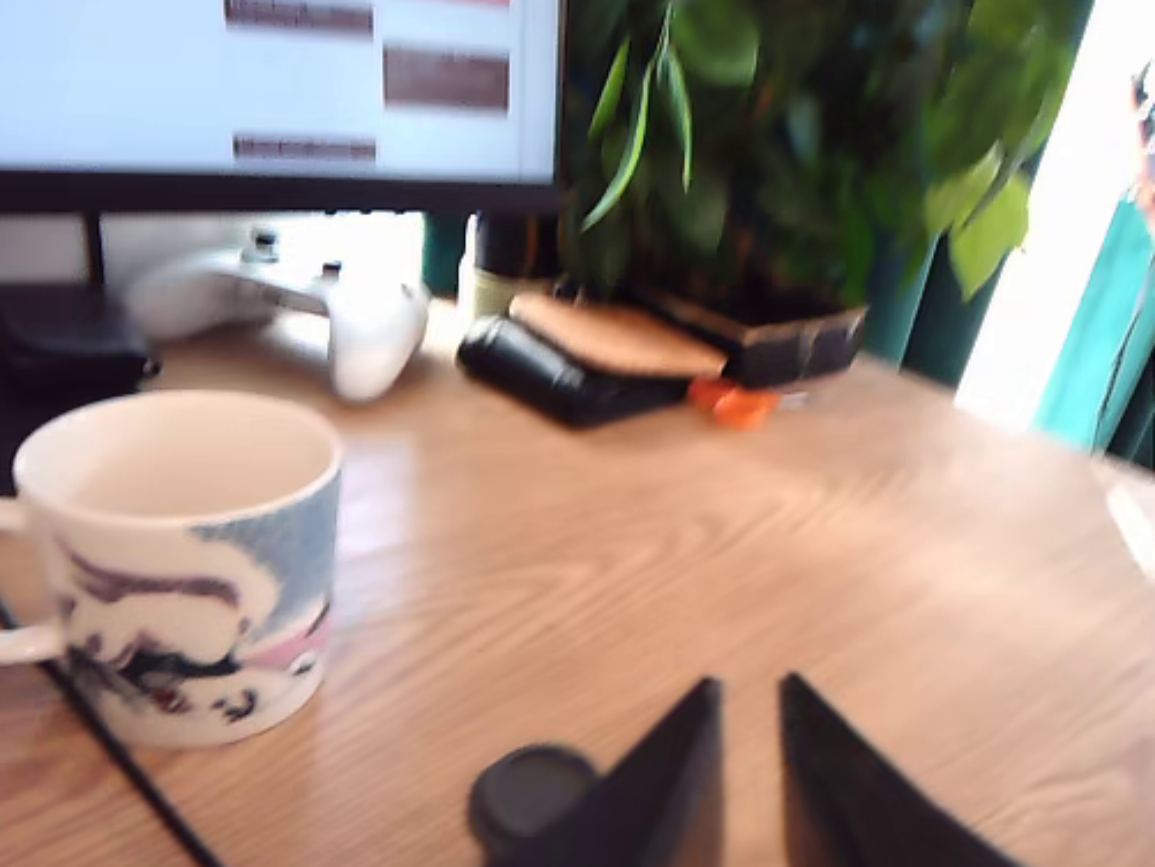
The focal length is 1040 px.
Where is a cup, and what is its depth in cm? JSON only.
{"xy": [183, 570], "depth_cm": 27.7}
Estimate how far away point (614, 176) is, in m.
0.570
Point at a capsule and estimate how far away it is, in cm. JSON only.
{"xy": [524, 794], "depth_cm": 27.5}
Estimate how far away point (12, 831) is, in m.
0.272
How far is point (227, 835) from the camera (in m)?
0.283
